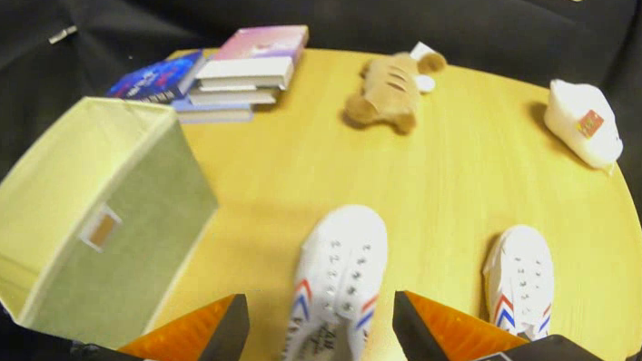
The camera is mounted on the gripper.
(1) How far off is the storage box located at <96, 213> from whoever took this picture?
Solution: about 19.6 centimeters
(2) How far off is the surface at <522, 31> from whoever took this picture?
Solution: about 53.1 centimeters
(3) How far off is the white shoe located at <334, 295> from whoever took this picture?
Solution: about 24.5 centimeters
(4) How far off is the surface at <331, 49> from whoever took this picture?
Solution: about 72.6 centimeters
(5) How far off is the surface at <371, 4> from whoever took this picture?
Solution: about 58.8 centimeters
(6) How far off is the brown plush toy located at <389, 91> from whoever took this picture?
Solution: about 45.6 centimeters
